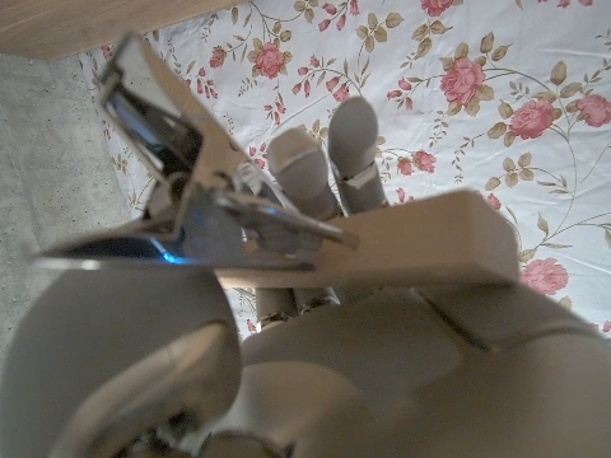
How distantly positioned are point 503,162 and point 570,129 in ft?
0.27

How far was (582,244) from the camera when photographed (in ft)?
1.50

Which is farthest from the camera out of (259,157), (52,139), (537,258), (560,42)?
(52,139)

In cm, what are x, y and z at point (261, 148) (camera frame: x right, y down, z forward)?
(-9.8, -16.1, 61.5)

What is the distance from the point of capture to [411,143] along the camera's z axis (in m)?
0.51

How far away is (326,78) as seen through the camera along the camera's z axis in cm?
52.7

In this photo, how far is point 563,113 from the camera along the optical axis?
16.87 inches

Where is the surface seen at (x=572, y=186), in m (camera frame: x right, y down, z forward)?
(0.388, -0.057, 0.446)

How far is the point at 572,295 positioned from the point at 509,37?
0.38 m

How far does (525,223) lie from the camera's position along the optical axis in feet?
1.57

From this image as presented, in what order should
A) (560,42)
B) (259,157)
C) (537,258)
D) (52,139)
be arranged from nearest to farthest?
(560,42) < (537,258) < (259,157) < (52,139)

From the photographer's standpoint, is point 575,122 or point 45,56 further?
point 45,56

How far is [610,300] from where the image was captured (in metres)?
0.46

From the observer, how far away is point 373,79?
1.644 feet

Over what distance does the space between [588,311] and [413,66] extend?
0.45 meters

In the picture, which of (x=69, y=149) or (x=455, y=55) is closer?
(x=455, y=55)

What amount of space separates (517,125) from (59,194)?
104.6 cm

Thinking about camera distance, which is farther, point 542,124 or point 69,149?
point 69,149

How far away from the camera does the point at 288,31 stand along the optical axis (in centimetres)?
52.8

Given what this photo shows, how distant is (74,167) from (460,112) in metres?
0.97

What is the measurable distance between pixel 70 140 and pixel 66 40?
0.885 ft

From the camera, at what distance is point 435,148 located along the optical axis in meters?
0.49

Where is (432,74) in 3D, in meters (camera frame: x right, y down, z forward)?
(0.198, -0.225, 0.470)
